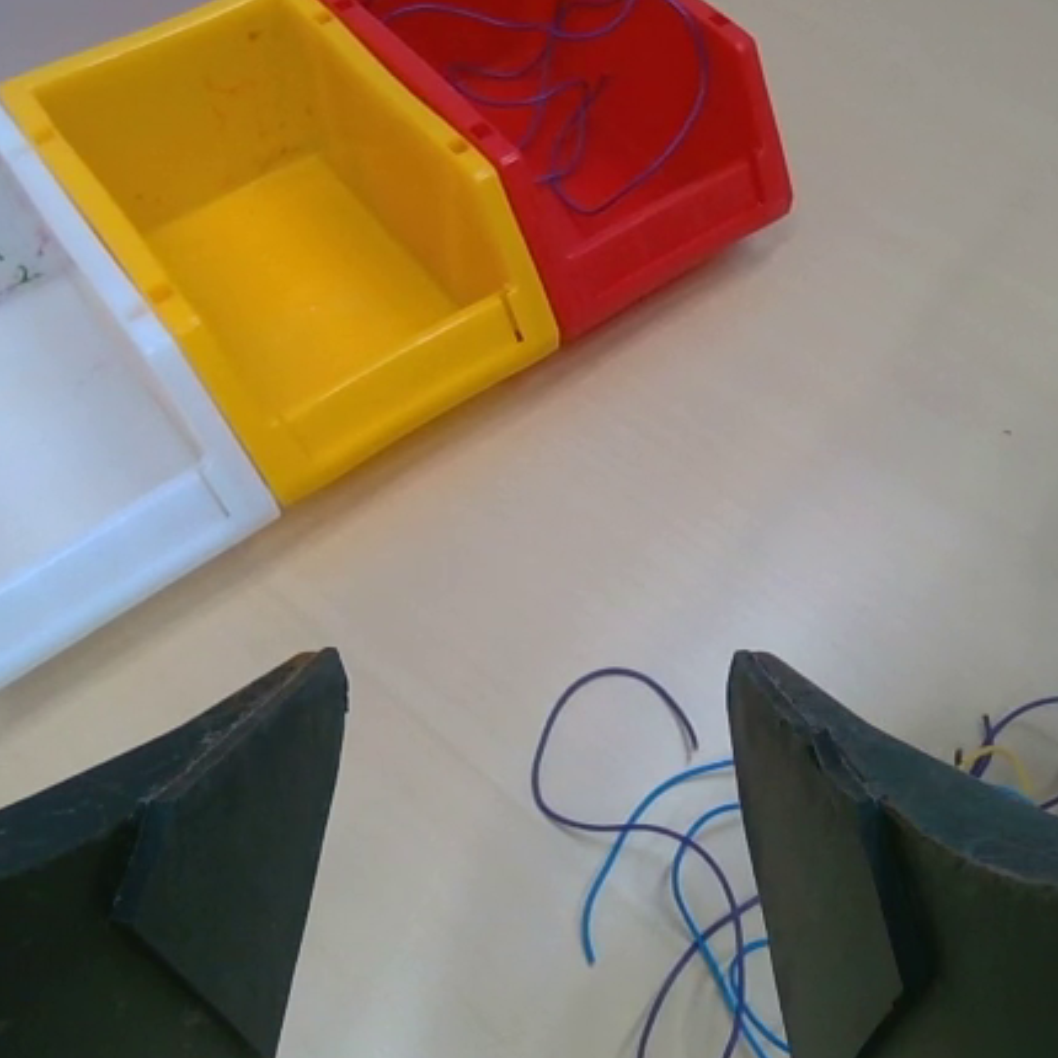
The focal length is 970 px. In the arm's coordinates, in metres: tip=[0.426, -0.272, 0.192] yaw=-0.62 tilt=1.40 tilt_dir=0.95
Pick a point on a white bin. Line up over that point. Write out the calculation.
White bin: at (11, 461)
Spot straight below the gripper: (552, 885)
Gap right in the image: about -0.204 m
Gap up in the image: about 0.152 m
Image right, in the arm's axes = (cos(yaw), sin(yaw)) = (cos(-0.62), sin(-0.62)) = (0.814, -0.581)
Image up, in the arm's axes = (-sin(yaw), cos(yaw)) = (0.581, 0.814)
Move = gap right * image right + gap up * image up = -0.204 * (0.814, -0.581) + 0.152 * (0.581, 0.814) = (-0.078, 0.242) m
New position = tip + move = (0.426, -0.272) + (-0.078, 0.242) = (0.348, -0.030) m
Length of the move = sqrt((-0.078)^2 + 0.242^2) = 0.254 m
Lined up before the move (within 0.02 m)? 0.254 >= 0.02, so no
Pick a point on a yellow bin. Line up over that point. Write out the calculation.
Yellow bin: at (328, 252)
Spot straight below the gripper: (552, 885)
Gap right in the image: about -0.096 m
Gap up in the image: about 0.257 m
Image right, in the arm's axes = (cos(yaw), sin(yaw)) = (cos(-0.62), sin(-0.62)) = (0.814, -0.581)
Image up, in the arm's axes = (-sin(yaw), cos(yaw)) = (0.581, 0.814)
Move = gap right * image right + gap up * image up = -0.096 * (0.814, -0.581) + 0.257 * (0.581, 0.814) = (0.071, 0.265) m
New position = tip + move = (0.426, -0.272) + (0.071, 0.265) = (0.497, -0.007) m
Length of the move = sqrt(0.071^2 + 0.265^2) = 0.274 m
Lined up before the move (within 0.02 m)? 0.274 >= 0.02, so no
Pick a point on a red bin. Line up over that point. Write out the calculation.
Red bin: at (611, 94)
Spot straight below the gripper: (552, 885)
Gap right in the image: about 0.027 m
Gap up in the image: about 0.332 m
Image right, in the arm's axes = (cos(yaw), sin(yaw)) = (cos(-0.62), sin(-0.62)) = (0.814, -0.581)
Image up, in the arm's axes = (-sin(yaw), cos(yaw)) = (0.581, 0.814)
Move = gap right * image right + gap up * image up = 0.027 * (0.814, -0.581) + 0.332 * (0.581, 0.814) = (0.215, 0.255) m
New position = tip + move = (0.426, -0.272) + (0.215, 0.255) = (0.641, -0.017) m
Length of the move = sqrt(0.215^2 + 0.255^2) = 0.334 m
Lined up before the move (within 0.02 m)? 0.334 >= 0.02, so no
